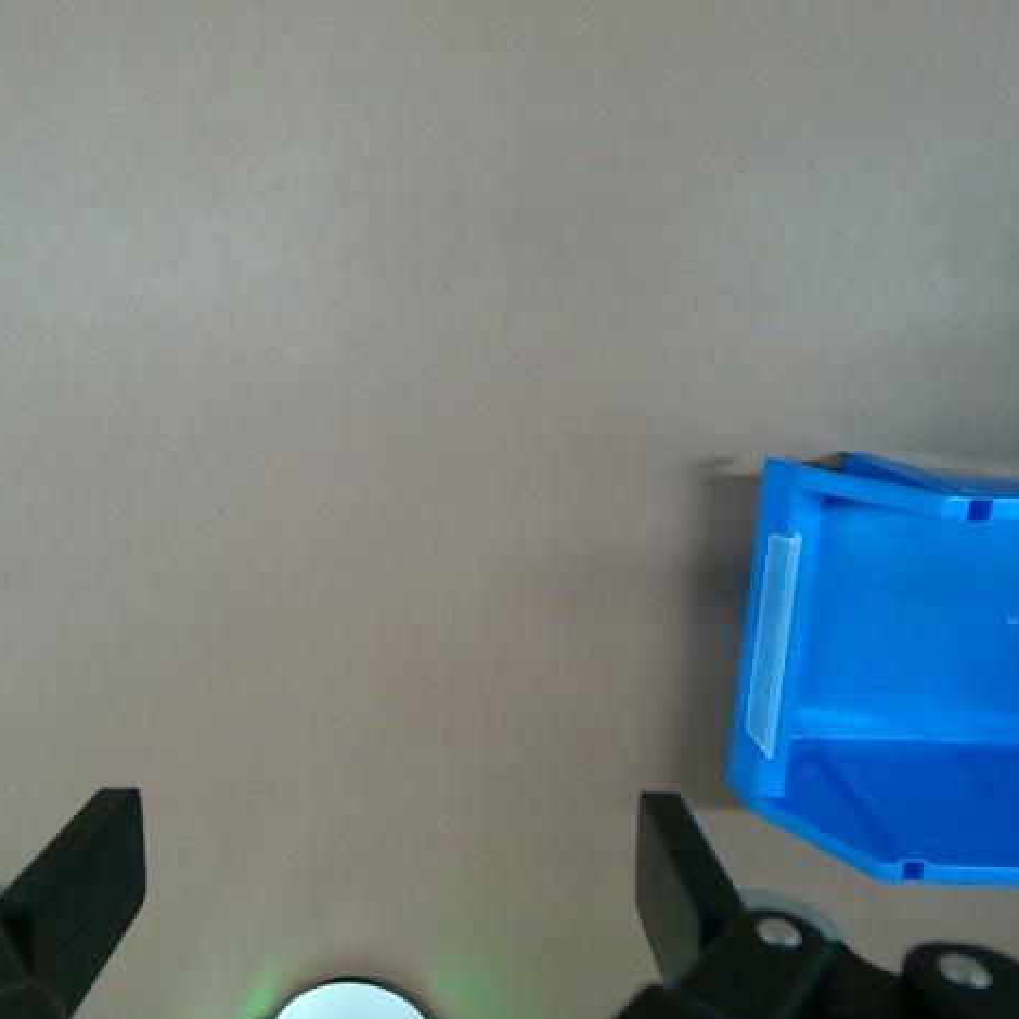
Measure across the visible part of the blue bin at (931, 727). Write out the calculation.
True size ≈ 24.7 cm
Edge pixels: (928, 881), (941, 476)
Apparent size = √((941 − 928)² + (881 − 476)²) = 405 px
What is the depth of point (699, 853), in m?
0.13
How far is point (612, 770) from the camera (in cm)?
65.1
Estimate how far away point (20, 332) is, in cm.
58.9
